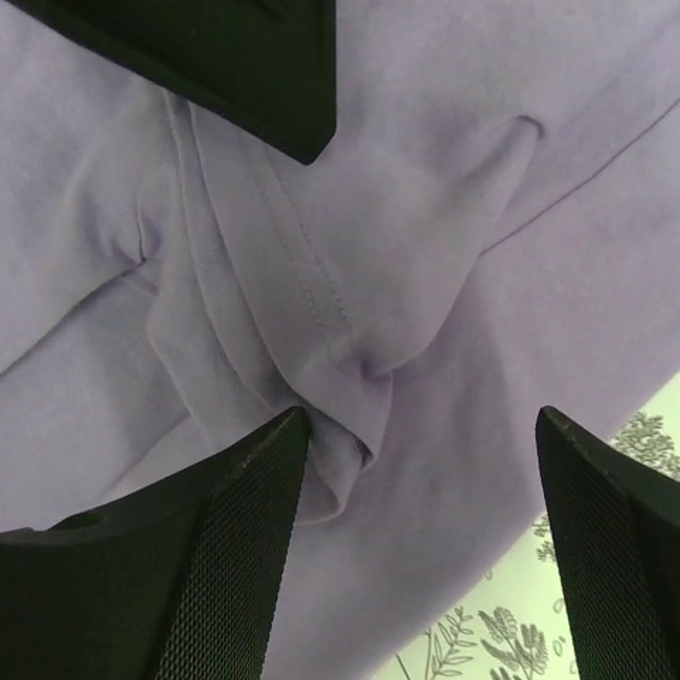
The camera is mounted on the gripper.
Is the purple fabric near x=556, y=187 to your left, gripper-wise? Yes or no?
no
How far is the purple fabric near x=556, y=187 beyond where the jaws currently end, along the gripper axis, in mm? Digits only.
76
